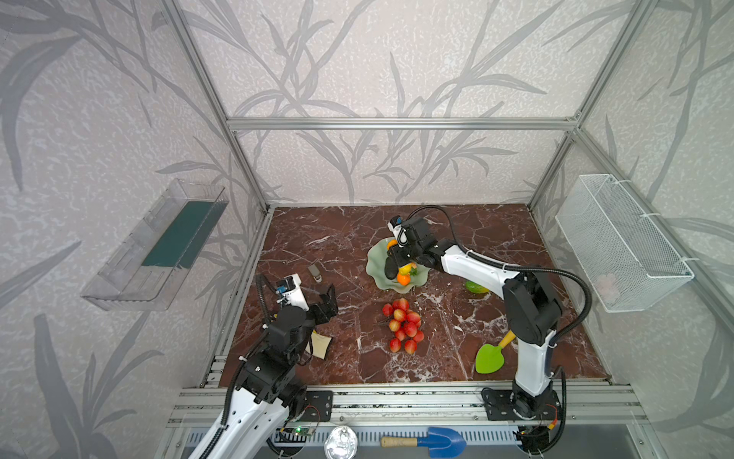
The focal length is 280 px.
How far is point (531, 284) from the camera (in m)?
0.566
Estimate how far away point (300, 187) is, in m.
1.202
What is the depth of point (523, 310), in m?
0.502
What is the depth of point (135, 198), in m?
0.640
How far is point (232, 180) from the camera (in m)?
1.040
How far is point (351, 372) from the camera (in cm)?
81.3
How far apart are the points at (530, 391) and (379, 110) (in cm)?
89.9
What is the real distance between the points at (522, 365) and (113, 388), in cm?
87.8
